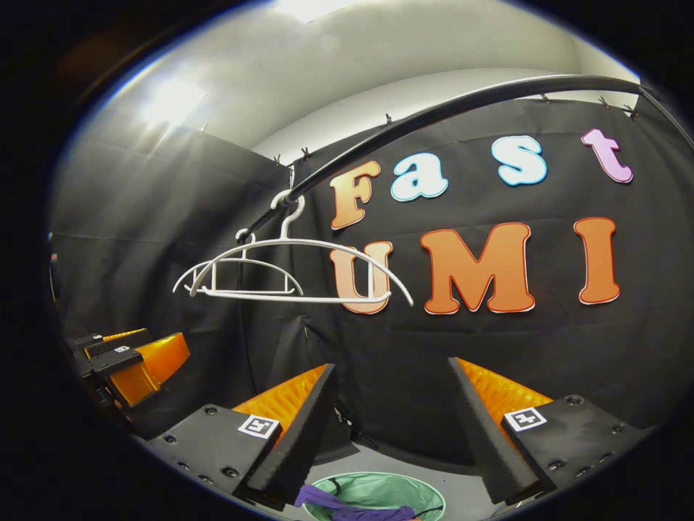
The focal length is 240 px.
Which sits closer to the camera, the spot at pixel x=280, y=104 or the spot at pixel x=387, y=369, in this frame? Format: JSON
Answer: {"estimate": "spot at pixel x=387, y=369"}
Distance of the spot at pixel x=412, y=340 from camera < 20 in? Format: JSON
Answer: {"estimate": false}
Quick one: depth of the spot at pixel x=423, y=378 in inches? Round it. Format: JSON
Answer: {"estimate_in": 26}
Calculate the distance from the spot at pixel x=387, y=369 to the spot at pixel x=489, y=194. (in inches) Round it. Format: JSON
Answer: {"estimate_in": 31}
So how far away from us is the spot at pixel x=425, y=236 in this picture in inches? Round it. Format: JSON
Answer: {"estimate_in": 29}
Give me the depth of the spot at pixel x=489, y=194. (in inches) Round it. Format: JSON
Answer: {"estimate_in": 25}
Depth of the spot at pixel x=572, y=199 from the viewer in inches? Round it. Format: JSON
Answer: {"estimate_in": 18}
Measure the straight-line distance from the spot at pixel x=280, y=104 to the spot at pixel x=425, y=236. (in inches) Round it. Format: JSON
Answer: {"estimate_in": 83}
